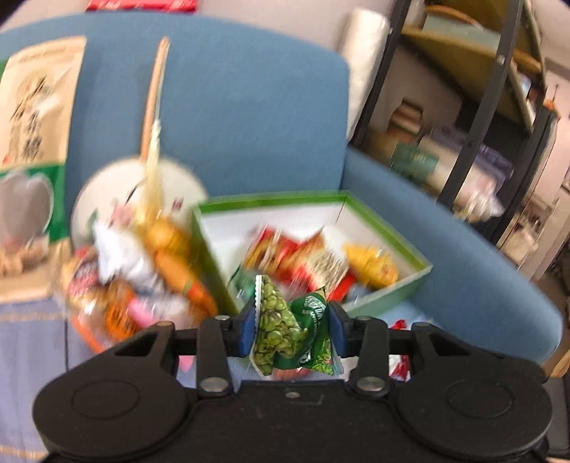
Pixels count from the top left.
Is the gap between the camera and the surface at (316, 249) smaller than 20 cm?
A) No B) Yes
A
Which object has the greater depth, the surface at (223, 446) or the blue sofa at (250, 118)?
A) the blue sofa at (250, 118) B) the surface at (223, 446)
A
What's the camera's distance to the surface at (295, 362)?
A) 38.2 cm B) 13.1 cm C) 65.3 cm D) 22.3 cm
B
